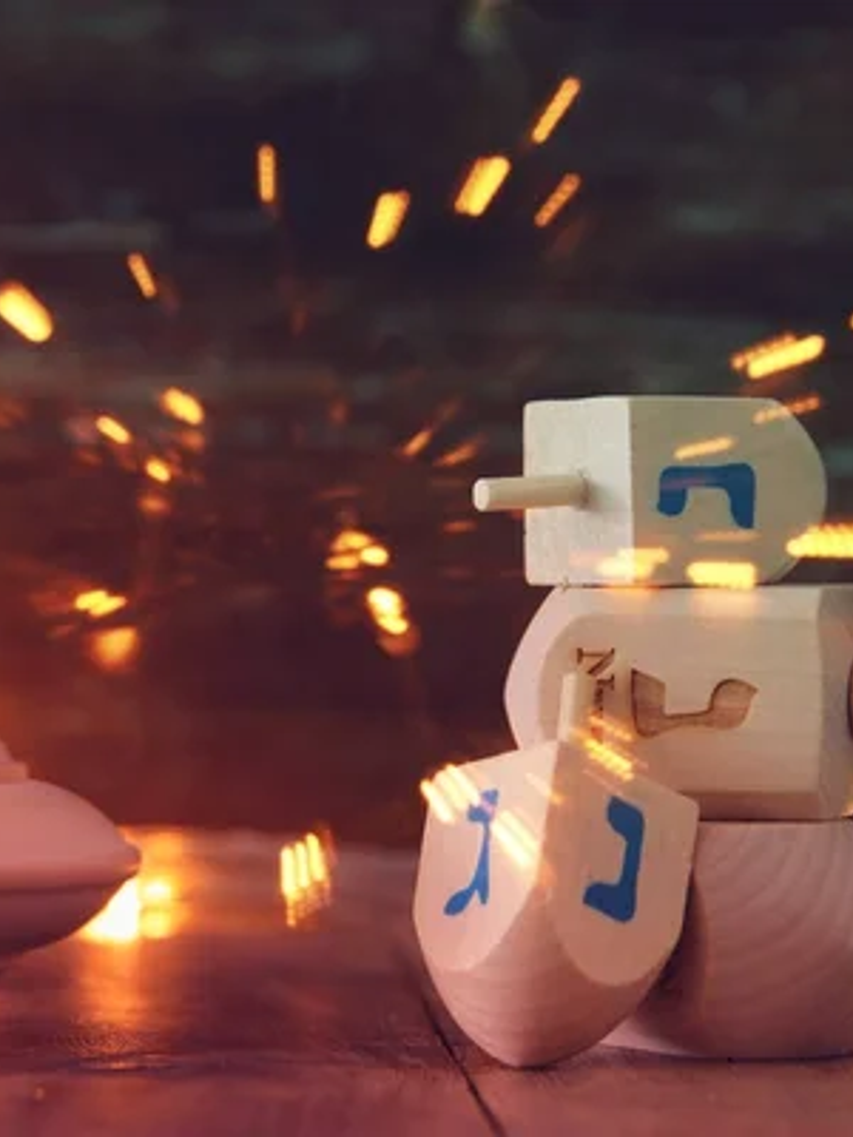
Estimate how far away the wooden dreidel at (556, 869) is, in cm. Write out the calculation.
Edge pixels: (439, 1000), (690, 799)
Real span ~ 4.1 cm
Span in the image = sqrt((690 - 439)**2 + (1000 - 799)**2) = 322 px
Focal length ~ 3540 px
Depth = focal length * real span / span in the image = 3540 * 4.1 / 322 = 45.1 cm
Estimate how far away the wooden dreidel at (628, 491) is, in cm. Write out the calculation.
Edge pixels: (473, 491), (826, 491)
Real span ~ 4.8 cm
Span in the image = 826 - 473 = 353 px
Depth = focal length * real span / span in the image = 3540 * 4.8 / 353 = 48.1 cm
